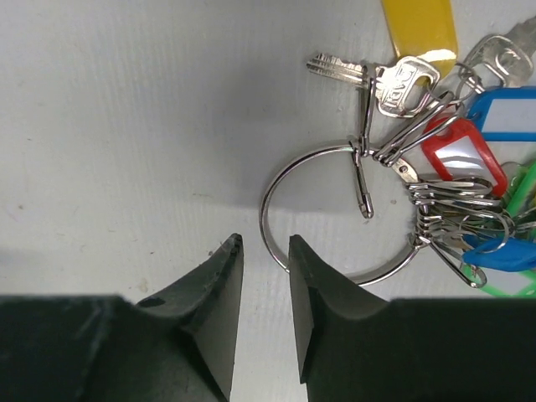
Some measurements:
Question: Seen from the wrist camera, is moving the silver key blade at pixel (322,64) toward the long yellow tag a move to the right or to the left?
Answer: right

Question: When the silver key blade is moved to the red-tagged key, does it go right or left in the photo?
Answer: right

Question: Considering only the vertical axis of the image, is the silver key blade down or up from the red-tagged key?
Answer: up

